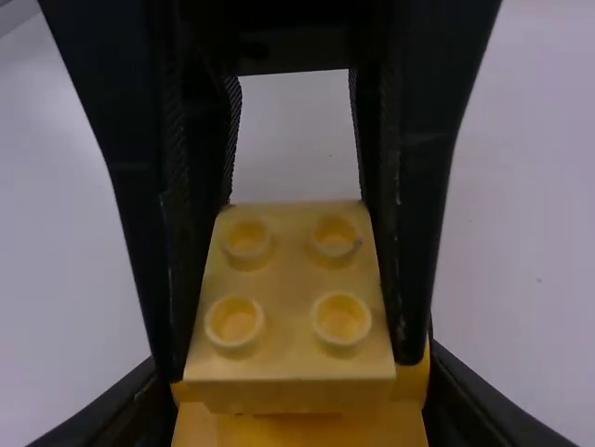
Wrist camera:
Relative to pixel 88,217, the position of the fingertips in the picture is lower.
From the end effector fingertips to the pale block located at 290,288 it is 33 millimetres.
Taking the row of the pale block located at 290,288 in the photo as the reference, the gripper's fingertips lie below it.
